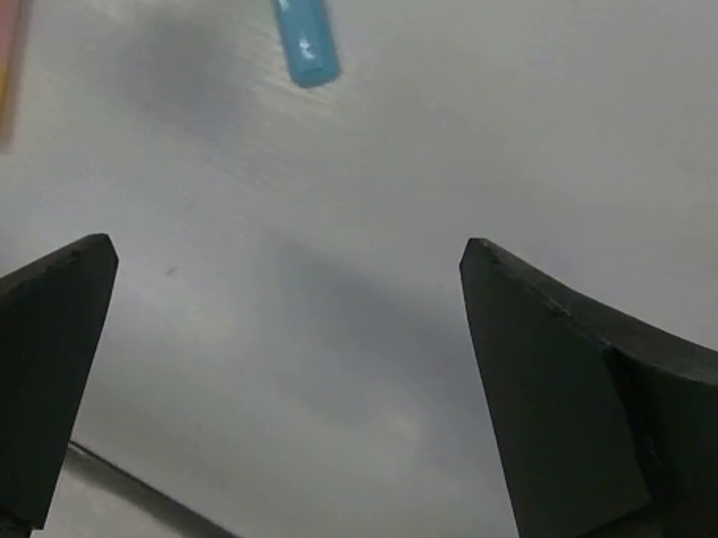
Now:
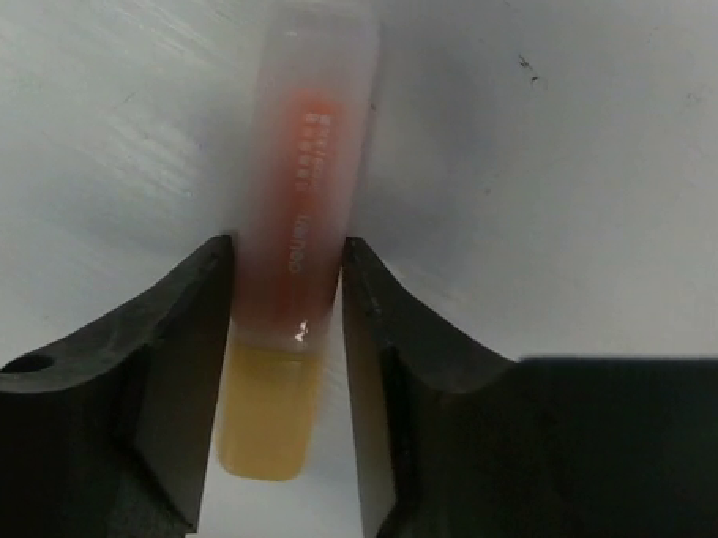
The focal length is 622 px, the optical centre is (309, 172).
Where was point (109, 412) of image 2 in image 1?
on the gripper
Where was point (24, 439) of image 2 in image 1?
on the gripper
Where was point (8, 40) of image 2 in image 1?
out of view
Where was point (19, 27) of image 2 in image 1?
out of view
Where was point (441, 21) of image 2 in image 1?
out of view
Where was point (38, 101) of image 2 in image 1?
out of view
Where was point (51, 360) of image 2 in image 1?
on the gripper
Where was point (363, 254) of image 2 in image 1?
on the gripper
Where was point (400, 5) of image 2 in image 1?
out of view
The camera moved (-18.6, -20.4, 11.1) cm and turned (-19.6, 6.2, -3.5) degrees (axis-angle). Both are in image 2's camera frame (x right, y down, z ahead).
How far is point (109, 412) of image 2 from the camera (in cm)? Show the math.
Match in image 1: it moves with the camera, so can't triangulate
Depth ≈ 6.1 cm
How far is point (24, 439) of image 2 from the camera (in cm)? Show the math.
Match in image 1: it moves with the camera, so can't triangulate
Depth ≈ 4.9 cm
